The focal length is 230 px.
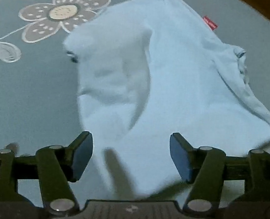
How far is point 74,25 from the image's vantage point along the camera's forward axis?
0.32 metres

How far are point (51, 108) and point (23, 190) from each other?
9.9cm

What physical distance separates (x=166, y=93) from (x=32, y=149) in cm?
14.8

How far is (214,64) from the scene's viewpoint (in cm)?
22.4

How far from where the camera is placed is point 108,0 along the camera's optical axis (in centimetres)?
35.8

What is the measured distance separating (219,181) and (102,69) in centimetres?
18.6

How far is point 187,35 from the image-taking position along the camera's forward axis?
24.7cm

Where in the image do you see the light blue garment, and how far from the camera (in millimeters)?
(171,72), 235 millimeters

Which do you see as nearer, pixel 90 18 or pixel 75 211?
pixel 75 211

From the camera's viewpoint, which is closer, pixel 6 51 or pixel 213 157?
pixel 213 157

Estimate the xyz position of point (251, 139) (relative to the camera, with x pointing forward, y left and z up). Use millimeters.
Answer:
(197, -108, -31)

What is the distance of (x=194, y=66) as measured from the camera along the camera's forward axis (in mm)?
230

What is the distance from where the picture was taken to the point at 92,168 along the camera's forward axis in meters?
0.21

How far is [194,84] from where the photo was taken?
224 mm

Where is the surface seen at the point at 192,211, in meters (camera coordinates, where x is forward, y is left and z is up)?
(0.058, -0.015, -0.028)

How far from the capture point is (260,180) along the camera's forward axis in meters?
0.07

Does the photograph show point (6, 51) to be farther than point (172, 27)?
Yes

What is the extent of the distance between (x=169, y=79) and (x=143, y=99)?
0.113ft
